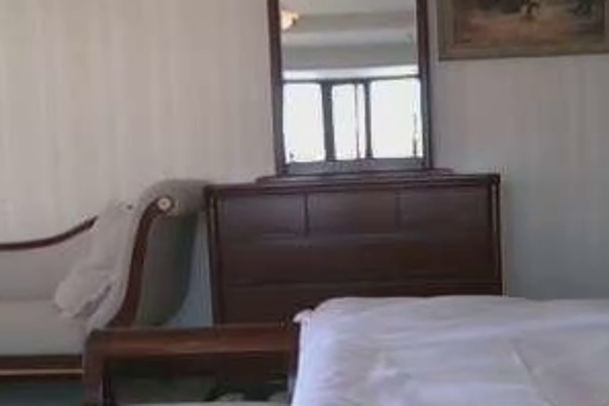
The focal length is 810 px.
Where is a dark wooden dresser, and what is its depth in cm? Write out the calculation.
Location: (300, 242)
Edge pixels: (209, 252), (498, 241)
Apparent span = sqrt((498 - 209)^2 + (252 - 241)^2) = 289 px
True span ≈ 112.5 cm
Depth = focal length * true span / apparent span = 810 * 112.5 / 289 = 315.3 cm
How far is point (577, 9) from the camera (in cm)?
351.5
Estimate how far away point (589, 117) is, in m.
3.561
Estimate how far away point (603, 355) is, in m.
1.129
